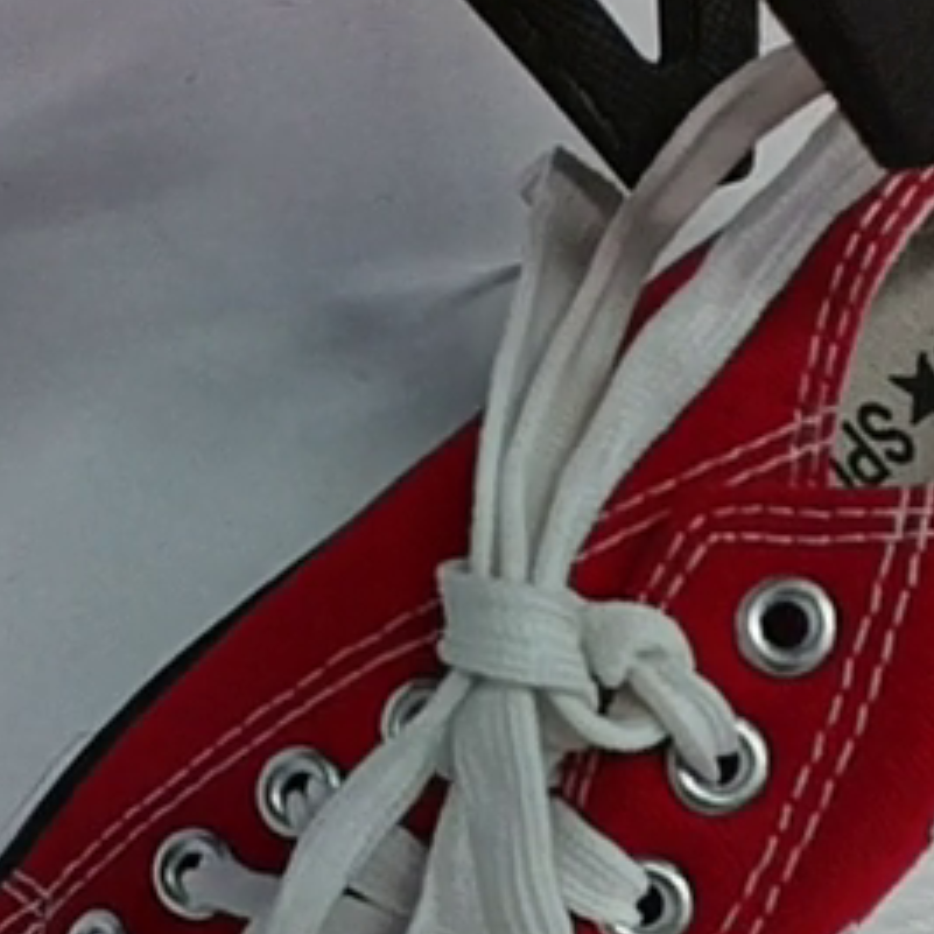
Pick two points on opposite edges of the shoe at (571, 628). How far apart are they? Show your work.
Real size ≈ 6.9 cm
Edge pixels: (397, 488), (890, 885)
Apparent size = √((890 − 397)² + (885 − 488)²) = 633 px
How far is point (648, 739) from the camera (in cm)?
11.2
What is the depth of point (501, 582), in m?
0.112
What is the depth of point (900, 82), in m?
0.080
